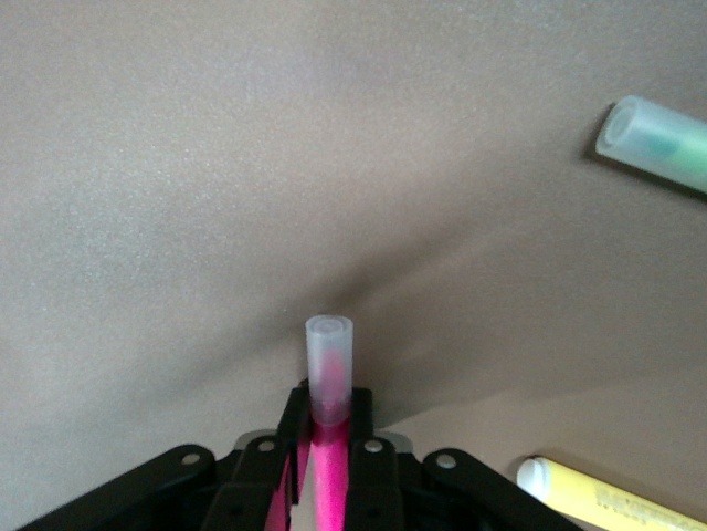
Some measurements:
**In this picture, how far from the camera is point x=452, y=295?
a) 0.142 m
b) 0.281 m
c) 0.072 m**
a

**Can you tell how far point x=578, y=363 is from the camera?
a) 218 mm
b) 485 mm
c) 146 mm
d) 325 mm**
c

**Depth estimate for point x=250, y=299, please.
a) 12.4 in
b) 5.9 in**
b

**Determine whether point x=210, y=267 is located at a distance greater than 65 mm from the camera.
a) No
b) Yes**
b

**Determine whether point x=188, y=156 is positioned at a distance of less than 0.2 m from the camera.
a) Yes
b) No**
a

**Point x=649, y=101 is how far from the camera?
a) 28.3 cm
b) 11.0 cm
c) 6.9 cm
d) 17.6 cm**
b

